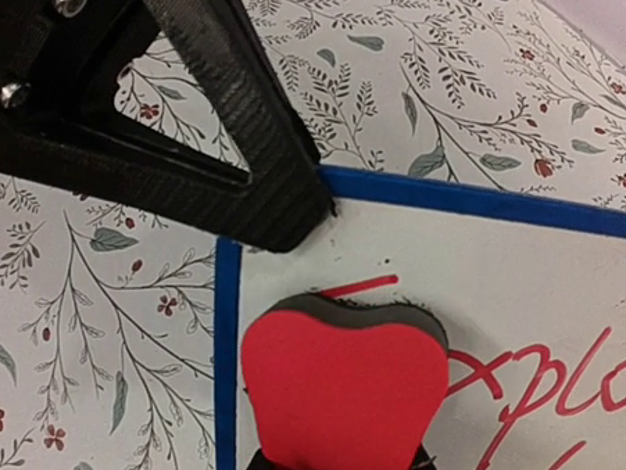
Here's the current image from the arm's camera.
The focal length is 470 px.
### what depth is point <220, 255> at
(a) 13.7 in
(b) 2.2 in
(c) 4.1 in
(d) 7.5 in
(c)

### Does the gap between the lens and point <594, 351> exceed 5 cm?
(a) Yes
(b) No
(a)

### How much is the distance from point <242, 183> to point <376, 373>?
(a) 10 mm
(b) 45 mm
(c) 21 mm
(b)

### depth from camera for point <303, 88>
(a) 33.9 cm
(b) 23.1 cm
(a)

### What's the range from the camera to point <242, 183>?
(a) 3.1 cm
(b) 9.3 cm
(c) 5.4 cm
(b)

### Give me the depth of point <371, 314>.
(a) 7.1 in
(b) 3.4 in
(b)

